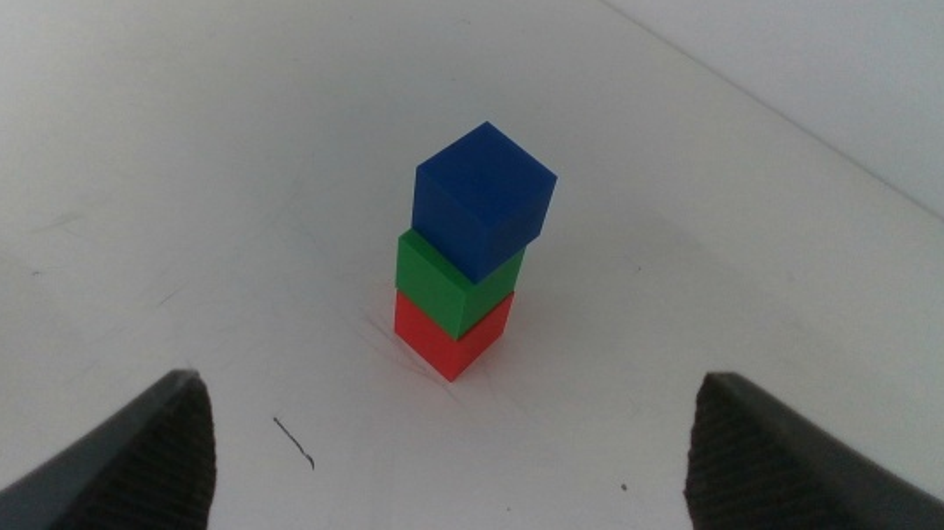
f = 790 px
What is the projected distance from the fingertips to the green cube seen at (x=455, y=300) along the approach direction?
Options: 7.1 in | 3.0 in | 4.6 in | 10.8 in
10.8 in
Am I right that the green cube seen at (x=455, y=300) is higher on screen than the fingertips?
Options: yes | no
yes
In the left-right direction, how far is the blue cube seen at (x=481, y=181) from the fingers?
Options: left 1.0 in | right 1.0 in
right 1.0 in
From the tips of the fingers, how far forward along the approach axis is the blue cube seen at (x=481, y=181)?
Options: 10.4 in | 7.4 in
10.4 in
